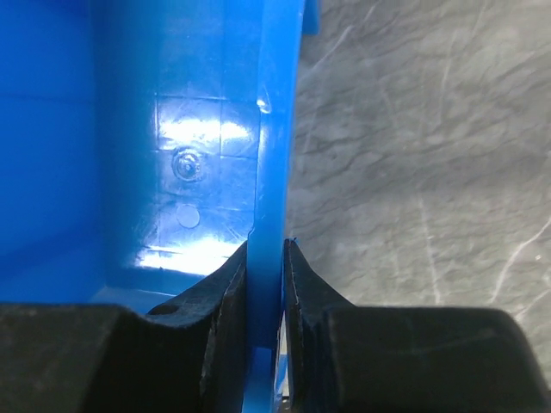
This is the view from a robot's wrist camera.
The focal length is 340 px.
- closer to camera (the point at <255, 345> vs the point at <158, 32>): The point at <255, 345>.
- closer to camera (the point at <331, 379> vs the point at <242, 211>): The point at <331, 379>.
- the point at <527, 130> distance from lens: 19.0 centimeters.
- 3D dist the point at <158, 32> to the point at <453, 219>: 21.0 centimeters.
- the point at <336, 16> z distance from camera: 18.8 centimeters.
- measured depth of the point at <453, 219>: 21.3 centimeters.
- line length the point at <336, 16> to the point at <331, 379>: 20.0 centimeters.
